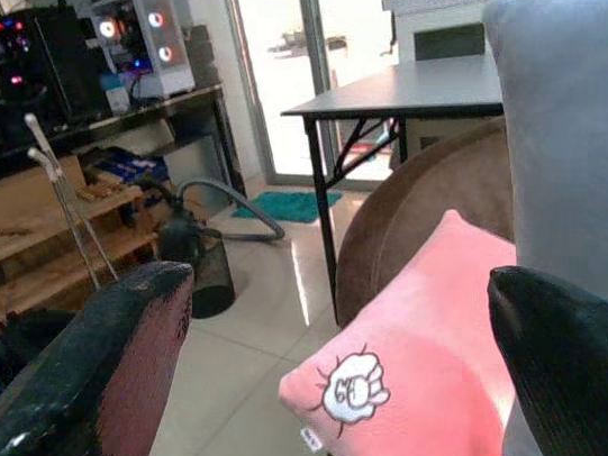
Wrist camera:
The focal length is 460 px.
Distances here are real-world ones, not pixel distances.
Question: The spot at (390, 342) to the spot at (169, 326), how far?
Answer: As the crow flies, the spot at (390, 342) to the spot at (169, 326) is 19.7 in.

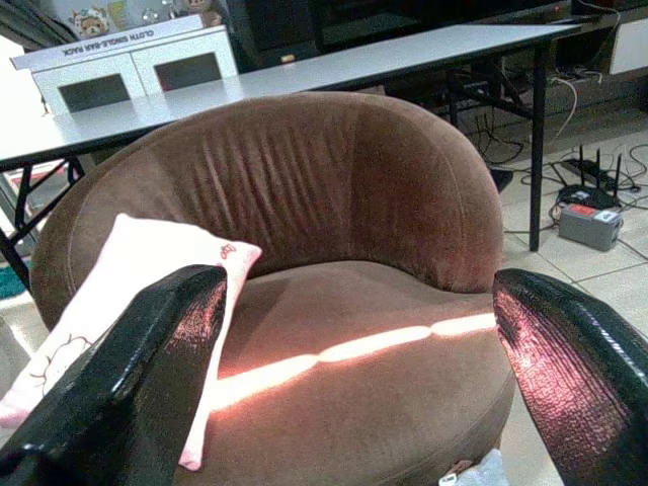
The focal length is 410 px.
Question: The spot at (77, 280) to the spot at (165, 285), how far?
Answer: As the crow flies, the spot at (77, 280) to the spot at (165, 285) is 29.5 in.

